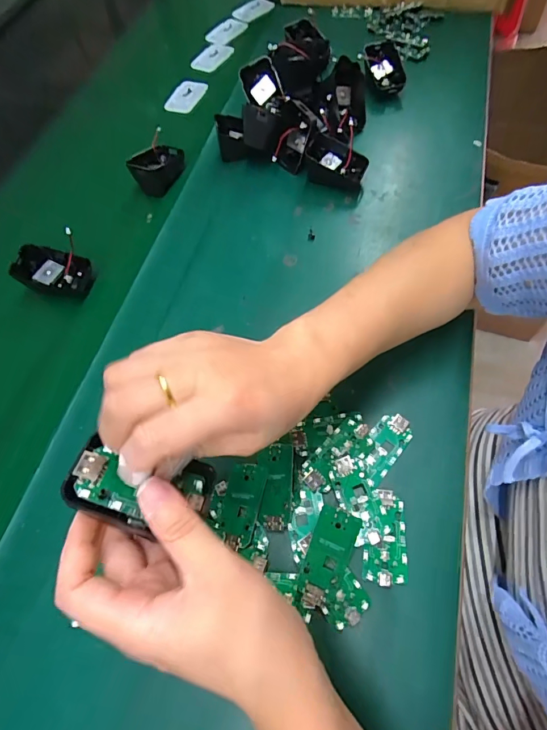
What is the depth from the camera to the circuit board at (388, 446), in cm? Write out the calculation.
Edges: (409, 422), (368, 479)
Physical size parallel to the image plane ≈ 5.8 cm
Apparent size = √((409 - 368)² + (479 - 422)²) = 70 px
Focal length ≈ 390 px
Distance from the camera = focal length × physical size / apparent size = 390 × 5.8 / 70 = 32.3 cm
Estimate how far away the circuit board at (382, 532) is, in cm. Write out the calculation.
Edges: (385, 489), (384, 587)
Physical size parallel to the image plane ≈ 7.3 cm
Apparent size = √((385 - 384)² + (587 - 489)²) = 98 px
Distance from the camera = focal length × physical size / apparent size = 390 × 7.3 / 98 = 29.1 cm
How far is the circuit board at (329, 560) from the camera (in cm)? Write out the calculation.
Edges: (343, 510), (310, 604)
Physical size parallel to the image plane ≈ 7.1 cm
Apparent size = √((343 - 310)² + (604 - 510)²) = 100 px
Distance from the camera = focal length × physical size / apparent size = 390 × 7.1 / 100 = 27.7 cm
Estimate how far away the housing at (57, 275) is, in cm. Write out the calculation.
Edges: (10, 264), (94, 283)
Physical size parallel to the image plane ≈ 9.0 cm
Apparent size = √((94 - 10)² + (283 - 264)²) = 86 px
Distance from the camera = focal length × physical size / apparent size = 390 × 9.0 / 86 = 40.8 cm
